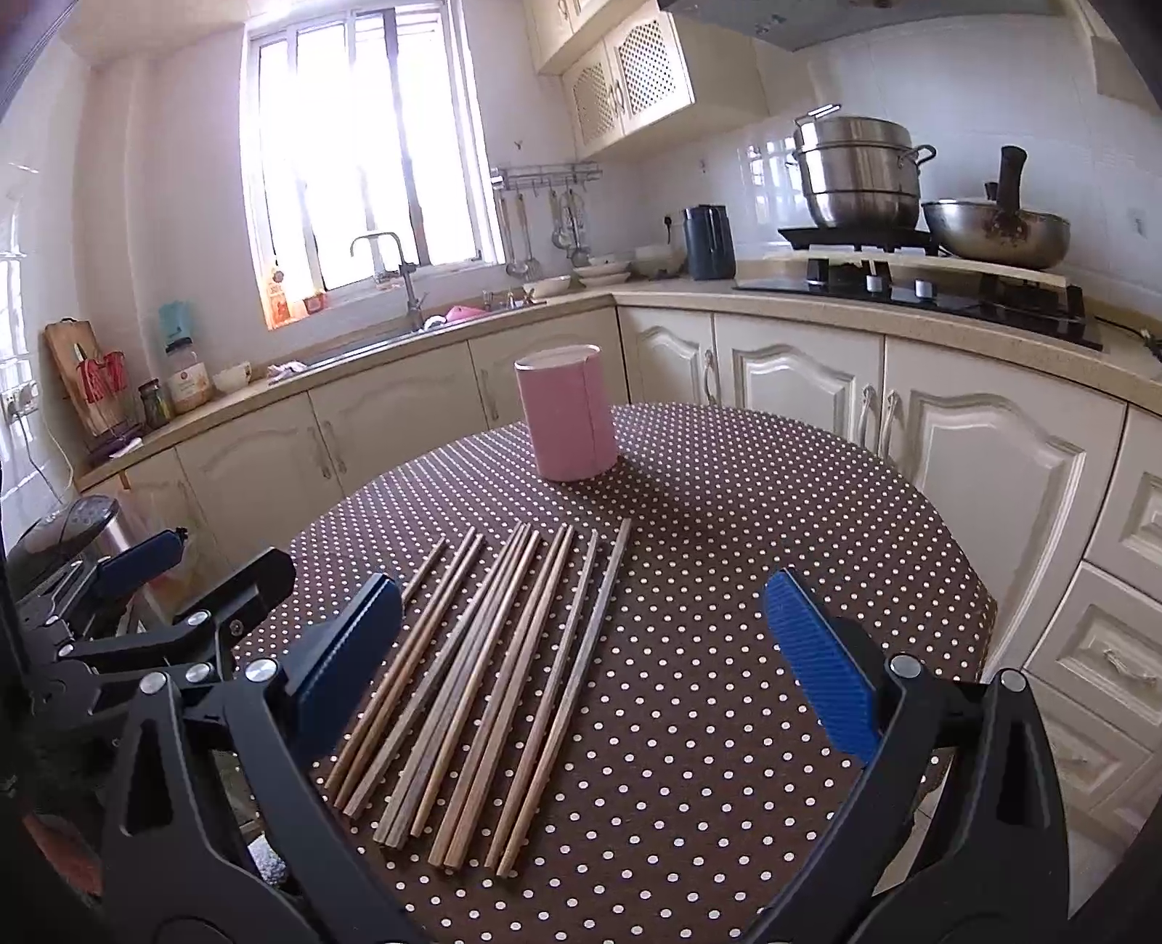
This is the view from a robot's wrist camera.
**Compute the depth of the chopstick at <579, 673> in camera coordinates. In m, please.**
0.212 m

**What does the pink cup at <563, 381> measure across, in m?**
0.078 m

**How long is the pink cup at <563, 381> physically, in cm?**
13.2 cm

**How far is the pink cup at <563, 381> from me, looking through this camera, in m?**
0.387 m

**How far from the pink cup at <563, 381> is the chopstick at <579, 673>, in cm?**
24.7 cm

